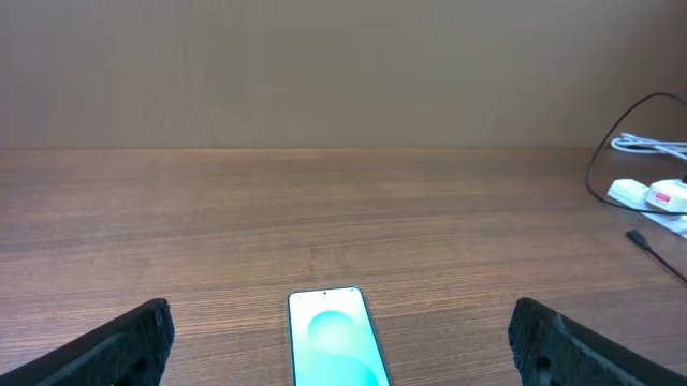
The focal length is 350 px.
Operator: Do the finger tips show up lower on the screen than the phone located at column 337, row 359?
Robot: No.
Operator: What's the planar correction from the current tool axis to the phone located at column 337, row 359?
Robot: Left by 5 mm, down by 158 mm.
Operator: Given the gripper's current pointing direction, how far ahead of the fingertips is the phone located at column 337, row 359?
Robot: Around 111 mm.
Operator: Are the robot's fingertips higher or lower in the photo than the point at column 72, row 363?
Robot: Higher.
